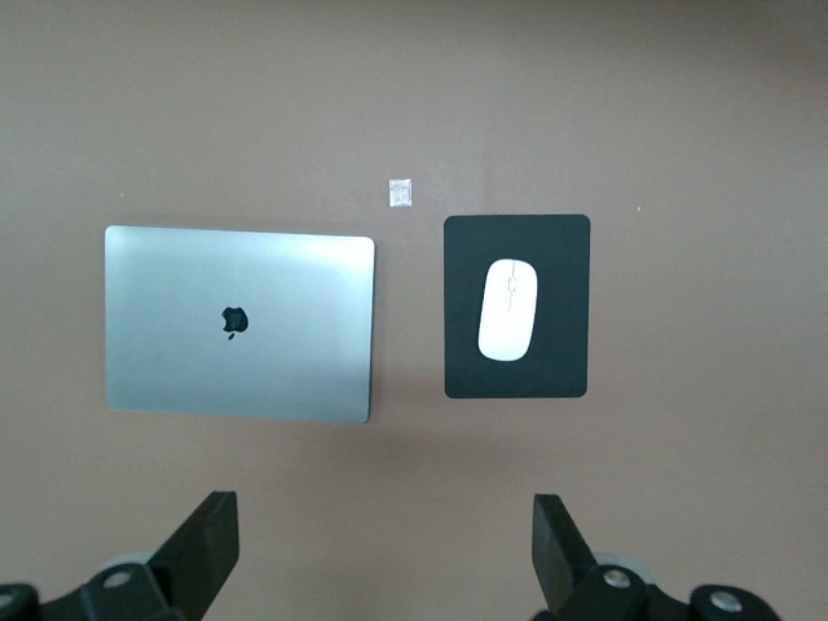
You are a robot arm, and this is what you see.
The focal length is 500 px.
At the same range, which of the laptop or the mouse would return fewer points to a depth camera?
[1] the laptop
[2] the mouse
2
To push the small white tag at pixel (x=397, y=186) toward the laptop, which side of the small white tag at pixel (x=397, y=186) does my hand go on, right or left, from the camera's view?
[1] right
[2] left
1
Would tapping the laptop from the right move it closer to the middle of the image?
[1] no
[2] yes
1
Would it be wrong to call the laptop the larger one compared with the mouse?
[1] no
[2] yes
1
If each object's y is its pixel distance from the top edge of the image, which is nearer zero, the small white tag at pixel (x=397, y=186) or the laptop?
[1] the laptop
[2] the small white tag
2
